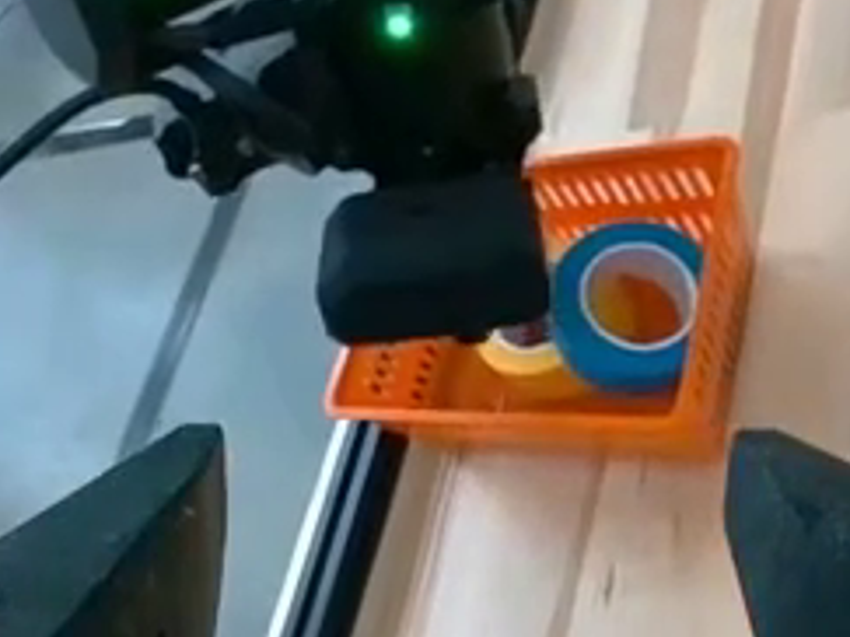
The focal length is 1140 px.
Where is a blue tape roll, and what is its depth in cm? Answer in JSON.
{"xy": [648, 253], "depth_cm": 41.4}
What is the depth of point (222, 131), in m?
0.343
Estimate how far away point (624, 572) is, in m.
0.401
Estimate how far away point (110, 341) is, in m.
2.204
